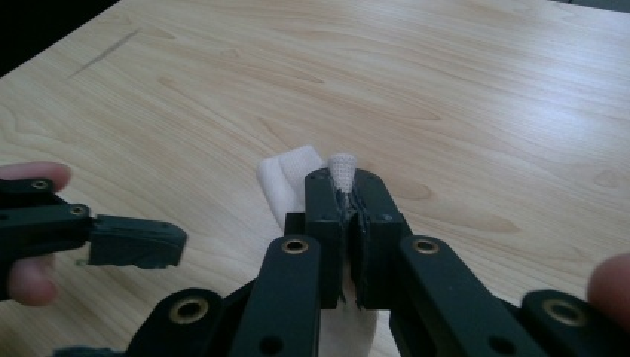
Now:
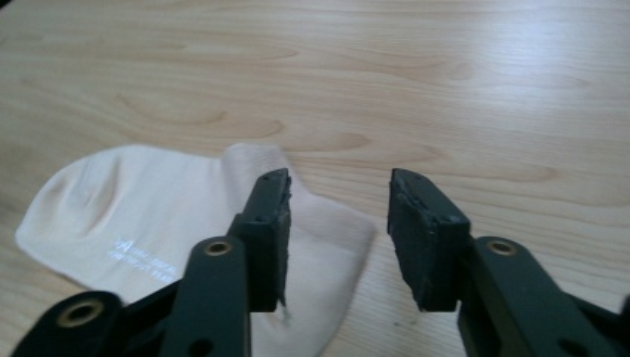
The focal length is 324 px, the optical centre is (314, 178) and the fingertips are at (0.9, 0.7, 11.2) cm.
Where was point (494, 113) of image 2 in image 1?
out of view
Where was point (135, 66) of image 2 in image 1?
[275, 91]
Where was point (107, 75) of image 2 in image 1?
[246, 94]
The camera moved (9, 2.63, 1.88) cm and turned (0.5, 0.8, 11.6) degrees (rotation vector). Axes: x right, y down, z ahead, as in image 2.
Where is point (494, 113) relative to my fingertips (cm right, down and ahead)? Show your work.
Match in image 1: out of view, so can't triangulate
Depth by eye ≈ 16.2 cm
Right of the camera = (x − centre x) × depth ÷ focal length = (494 − 314) × 16.2 ÷ 324 = 9.0 cm
Down from the camera = (y − centre y) × depth ÷ focal length = (113 − 178) × 16.2 ÷ 324 = -3.2 cm
From the fingertips = (right, down, depth) − fingertips = (9.0, -3.2, 16.2) − (0.9, 0.7, 11.2) = (8.1, -3.9, 5.0) cm
If I closed now, would that point be between the fingertips? no
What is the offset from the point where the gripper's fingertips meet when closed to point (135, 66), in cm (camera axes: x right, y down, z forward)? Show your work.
Match in image 1: (275, 91)
Lens distortion: small
Corrected for the turn = (275, 91) rotated by (-0.5, -0.8, -11.6) degrees = (254, 104)
Disparity in x = 254 − 135 = 119 px
Pixels from centre = 254 − 314 = -60 px
Depth = (focal length × move right − pixels from centre × move ahead) ÷ disparity = (324 × 9 − (-60) × 1.88) ÷ 119 = (2916 − (-112.8)) ÷ 119 = 3028.8 ÷ 119 = 25.5 cm
Right of the camera = (x − centre x) × depth ÷ focal length = (135 − 314) × 25.5 ÷ 324 = -14.1 cm
Down from the camera = (y − centre y) × depth ÷ focal length = (66 − 178) × 25.5 ÷ 324 = -8.8 cm
From the fingertips = (right, down, depth) − fingertips = (-14.1, -8.8, 25.5) − (0.9, 0.7, 11.2) = (-15.0, -9.5, 14.3) cm
If I closed now, would that point be between the fingertips? no
